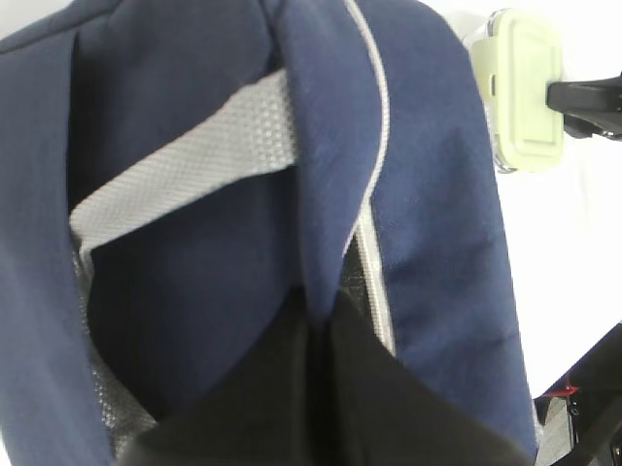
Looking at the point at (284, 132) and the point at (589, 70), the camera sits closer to the point at (284, 132).
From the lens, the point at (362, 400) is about 7.0cm away.
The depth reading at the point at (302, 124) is 9.8cm.
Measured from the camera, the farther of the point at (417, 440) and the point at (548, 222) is the point at (548, 222).
